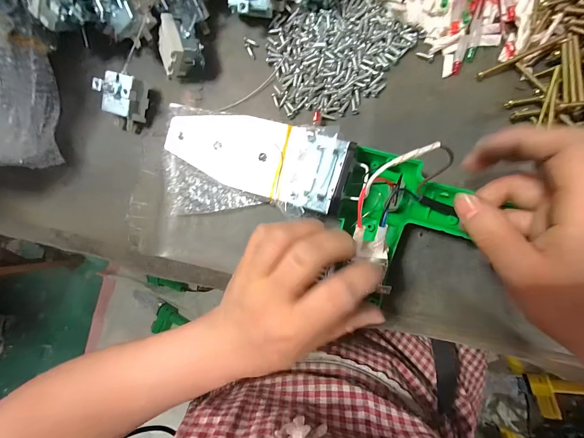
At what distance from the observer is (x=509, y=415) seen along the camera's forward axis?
0.879 m

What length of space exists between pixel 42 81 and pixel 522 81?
1.403ft

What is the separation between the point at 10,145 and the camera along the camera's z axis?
24.3cm

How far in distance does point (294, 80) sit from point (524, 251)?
0.205 m

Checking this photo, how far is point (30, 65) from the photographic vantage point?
0.794ft

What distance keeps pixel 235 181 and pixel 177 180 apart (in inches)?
2.16

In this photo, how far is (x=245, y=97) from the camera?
236 millimetres

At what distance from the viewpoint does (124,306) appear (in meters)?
1.070

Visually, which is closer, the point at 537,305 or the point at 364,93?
the point at 537,305

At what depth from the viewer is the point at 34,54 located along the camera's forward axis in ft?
0.799

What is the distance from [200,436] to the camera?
0.167 metres

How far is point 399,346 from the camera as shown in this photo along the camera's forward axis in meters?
0.336

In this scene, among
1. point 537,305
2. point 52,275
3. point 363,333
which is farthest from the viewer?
point 52,275

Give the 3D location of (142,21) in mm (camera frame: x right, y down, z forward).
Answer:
(-123, -162, 213)

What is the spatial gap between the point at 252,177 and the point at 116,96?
0.463ft

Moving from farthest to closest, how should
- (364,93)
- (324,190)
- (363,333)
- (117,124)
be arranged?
(363,333) > (117,124) > (364,93) > (324,190)

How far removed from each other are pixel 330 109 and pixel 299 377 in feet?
0.794

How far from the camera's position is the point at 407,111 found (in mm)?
220

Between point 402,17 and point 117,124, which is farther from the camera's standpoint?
point 117,124

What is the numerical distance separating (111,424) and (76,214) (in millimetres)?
190

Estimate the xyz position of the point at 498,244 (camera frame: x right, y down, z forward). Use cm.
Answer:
(11.0, 1.3, 13.8)

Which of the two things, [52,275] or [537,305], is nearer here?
[537,305]

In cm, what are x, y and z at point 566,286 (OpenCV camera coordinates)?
(12.7, 3.1, 12.1)
